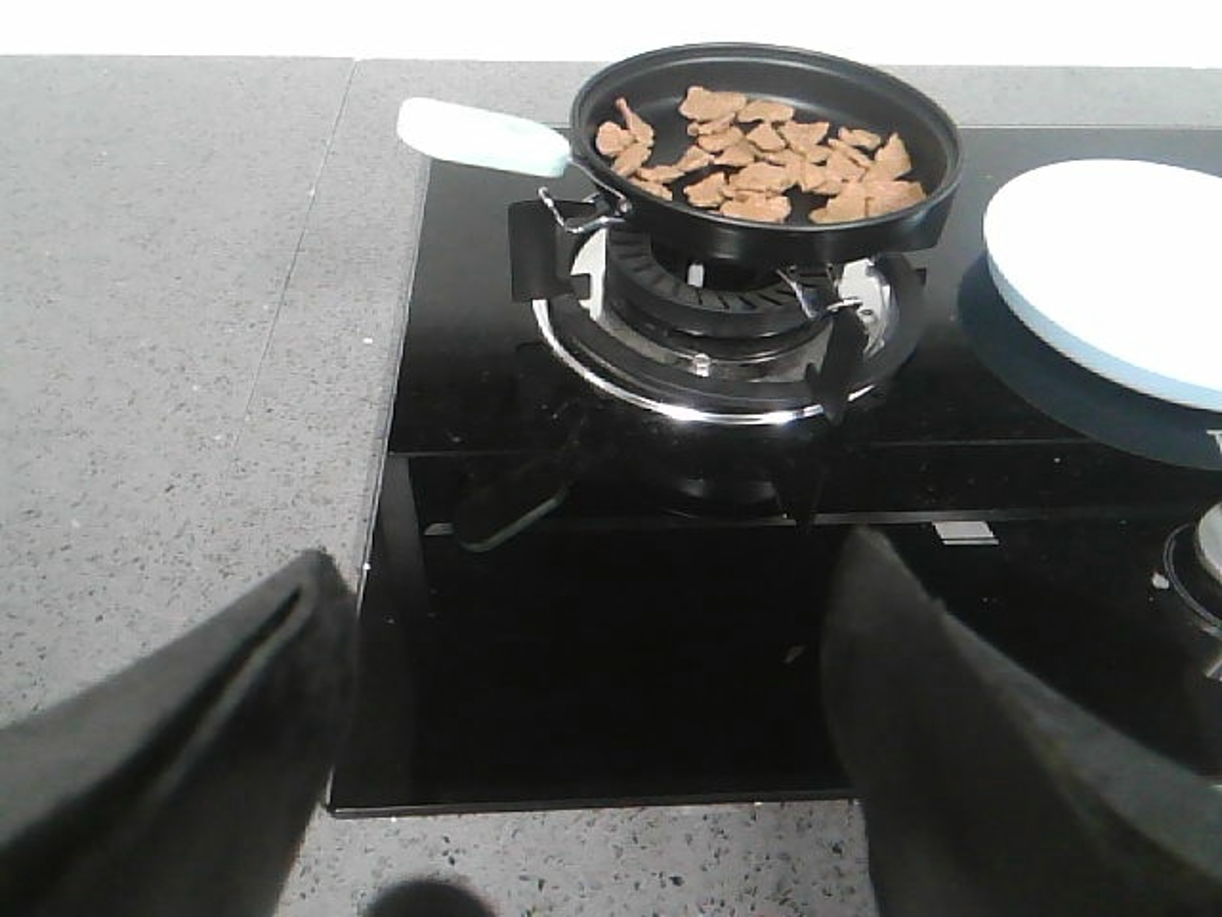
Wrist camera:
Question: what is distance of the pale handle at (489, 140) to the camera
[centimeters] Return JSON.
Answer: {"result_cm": 32.8}

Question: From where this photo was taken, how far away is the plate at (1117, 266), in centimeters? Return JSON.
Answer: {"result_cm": 48.1}

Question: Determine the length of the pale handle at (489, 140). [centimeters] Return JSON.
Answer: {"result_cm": 6.3}

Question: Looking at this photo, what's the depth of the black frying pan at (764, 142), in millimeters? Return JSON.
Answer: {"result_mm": 413}

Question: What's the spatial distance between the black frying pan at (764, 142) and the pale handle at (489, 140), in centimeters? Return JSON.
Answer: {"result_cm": 14.1}

